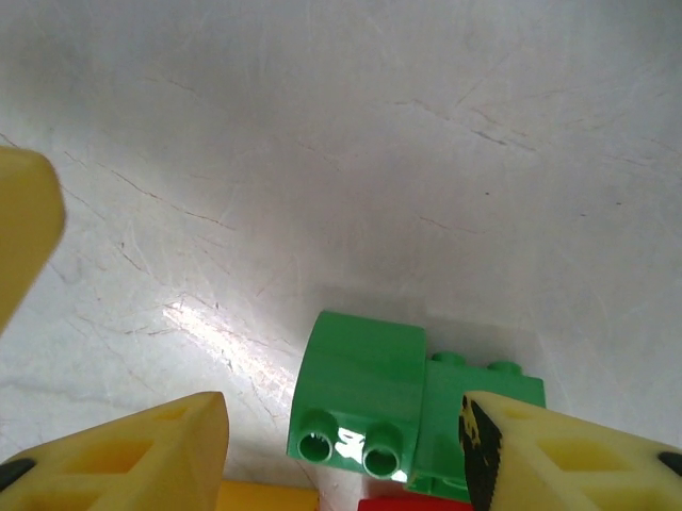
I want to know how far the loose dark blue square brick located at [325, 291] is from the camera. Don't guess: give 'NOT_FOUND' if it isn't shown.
NOT_FOUND
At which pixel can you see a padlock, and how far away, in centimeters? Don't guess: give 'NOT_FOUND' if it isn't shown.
NOT_FOUND
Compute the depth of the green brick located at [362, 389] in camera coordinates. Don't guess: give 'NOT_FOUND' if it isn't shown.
11 cm
